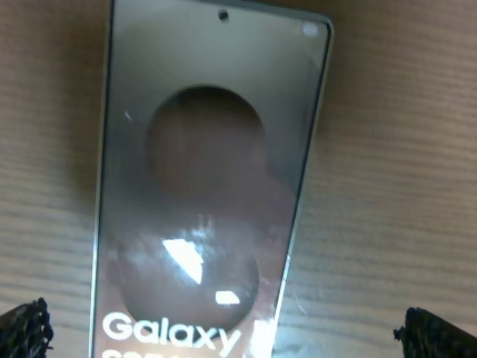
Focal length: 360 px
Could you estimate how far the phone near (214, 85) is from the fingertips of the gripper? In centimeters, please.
8.3

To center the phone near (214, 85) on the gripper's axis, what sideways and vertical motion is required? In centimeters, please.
0.6 left, then 5.2 up

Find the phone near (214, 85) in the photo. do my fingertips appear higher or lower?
lower

